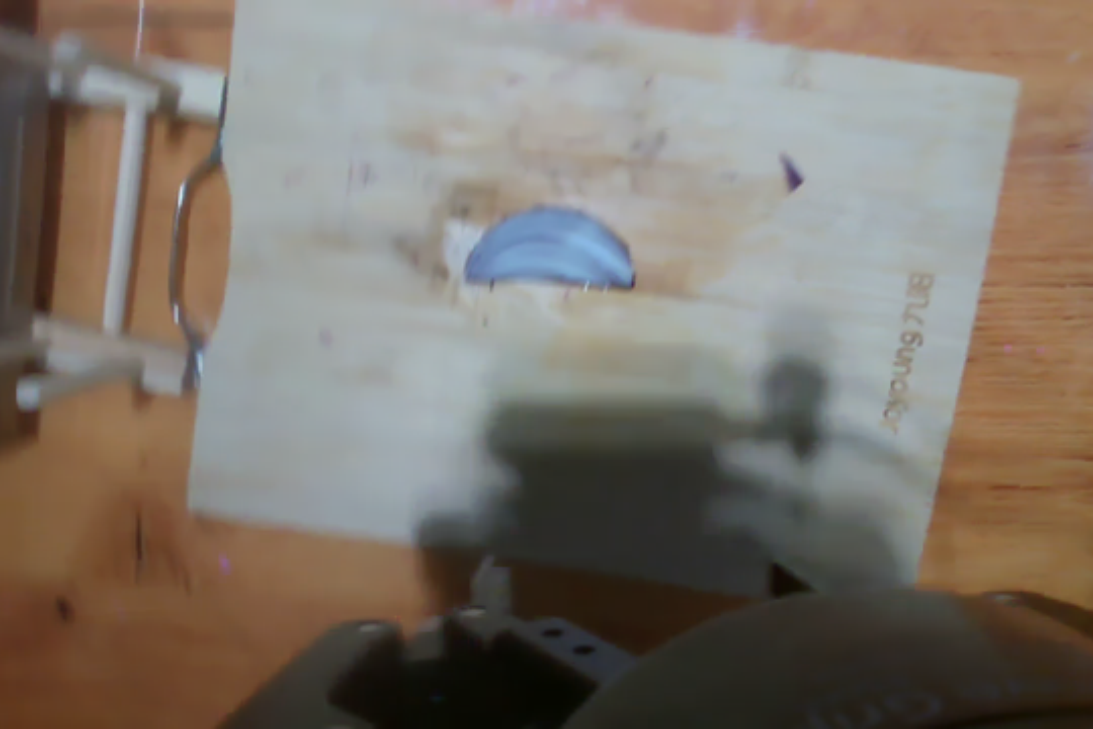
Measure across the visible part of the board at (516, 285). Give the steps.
Physical size ≈ 32.3 cm
Opposite edges: (232, 246), (966, 348)
Size in pixels = √((966 - 232)² + (348 - 246)²) = 741 px
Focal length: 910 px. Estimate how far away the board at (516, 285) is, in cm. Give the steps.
Depth = focal length × physical size / size in pixels = 910 × 32.3 / 741 = 39.7 cm
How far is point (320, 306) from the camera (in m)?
0.40
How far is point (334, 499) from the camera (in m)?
0.42
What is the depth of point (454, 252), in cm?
39.8
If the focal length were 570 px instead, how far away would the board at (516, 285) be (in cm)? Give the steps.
Depth = focal length × physical size / size in pixels = 570 × 32.3 / 741 = 24.8 cm
